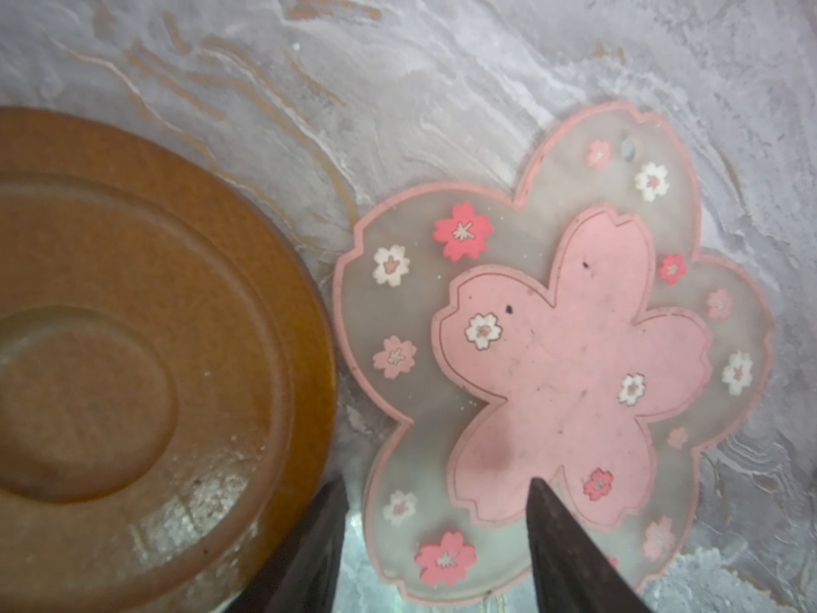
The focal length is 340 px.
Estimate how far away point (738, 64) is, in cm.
11.3
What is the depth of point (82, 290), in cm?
7.1
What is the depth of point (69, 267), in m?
0.070
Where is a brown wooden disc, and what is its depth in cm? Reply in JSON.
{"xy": [109, 360], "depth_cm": 7.5}
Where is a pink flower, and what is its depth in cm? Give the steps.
Location: (560, 360)
Opposite edges: (560, 241), (592, 526)
Size in pixels = sqrt((592 - 560)**2 + (526 - 241)**2) = 287 px
Physical size ~ 9.3 cm
Depth = focal length * physical size / size in pixels = 340 * 9.3 / 287 = 11.0 cm
